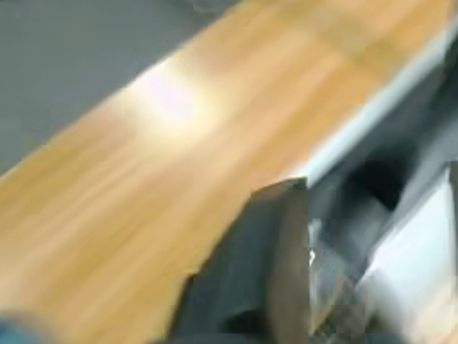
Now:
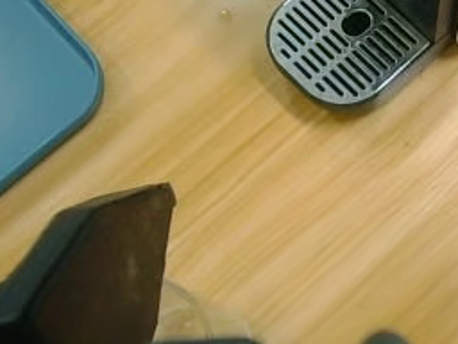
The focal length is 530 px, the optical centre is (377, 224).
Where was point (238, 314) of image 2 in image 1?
out of view
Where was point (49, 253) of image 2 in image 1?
on the gripper
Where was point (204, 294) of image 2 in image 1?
out of view
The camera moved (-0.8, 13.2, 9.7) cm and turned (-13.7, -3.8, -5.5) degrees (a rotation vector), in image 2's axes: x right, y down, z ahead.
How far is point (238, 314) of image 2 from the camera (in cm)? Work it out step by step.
Match in image 1: out of view, so can't triangulate
Estimated depth ≈ 30.5 cm
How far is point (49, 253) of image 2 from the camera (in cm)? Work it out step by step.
Match in image 1: it moves with the camera, so can't triangulate
Estimated depth ≈ 8.5 cm
